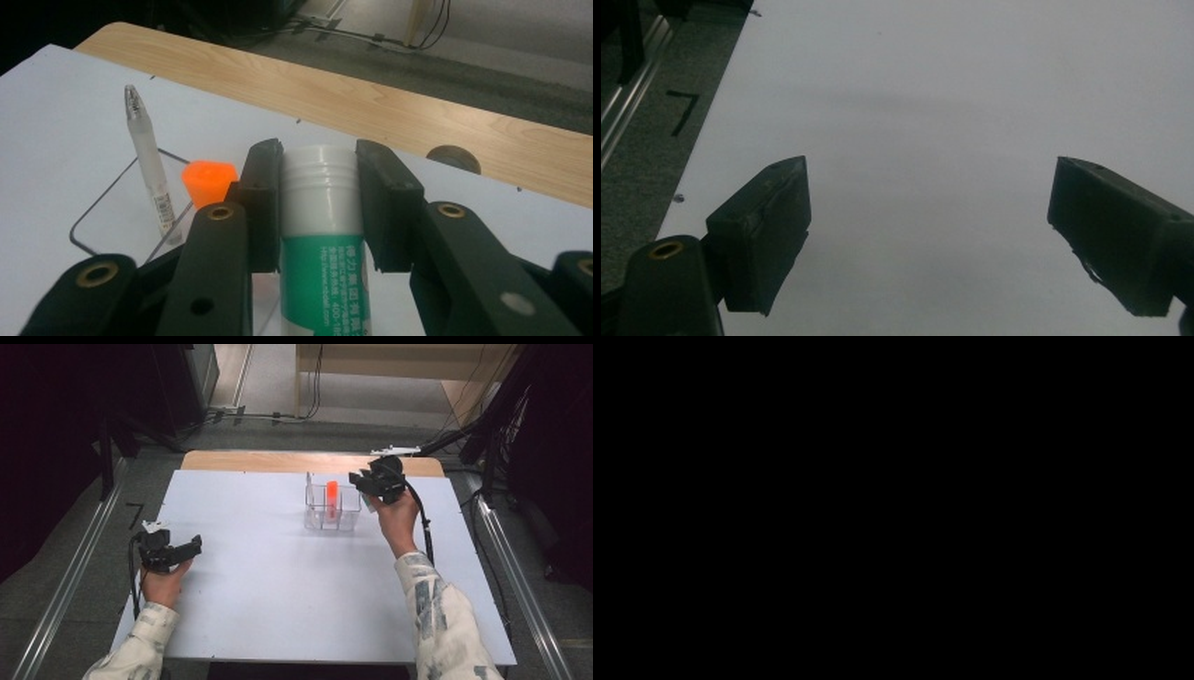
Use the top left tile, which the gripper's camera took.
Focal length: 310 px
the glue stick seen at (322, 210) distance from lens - 9.0 centimetres.
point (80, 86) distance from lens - 37.3 centimetres.
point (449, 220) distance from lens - 7.0 centimetres.
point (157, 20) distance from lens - 138.4 centimetres.
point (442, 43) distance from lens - 144.9 centimetres.
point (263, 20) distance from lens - 150.6 centimetres.
